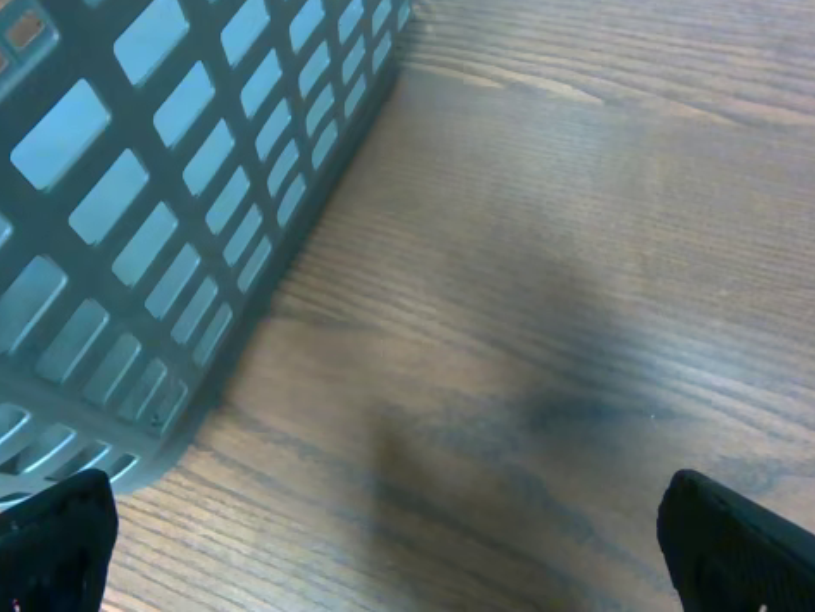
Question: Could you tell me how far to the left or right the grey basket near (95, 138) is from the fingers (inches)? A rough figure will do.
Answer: Left 3 in

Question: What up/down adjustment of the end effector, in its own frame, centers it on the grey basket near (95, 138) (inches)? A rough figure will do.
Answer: Up 2 in

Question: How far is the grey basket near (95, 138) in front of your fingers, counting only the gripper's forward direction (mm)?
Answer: 68 mm

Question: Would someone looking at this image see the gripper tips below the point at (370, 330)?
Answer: Yes

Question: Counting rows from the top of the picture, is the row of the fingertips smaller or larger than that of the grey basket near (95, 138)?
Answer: Larger

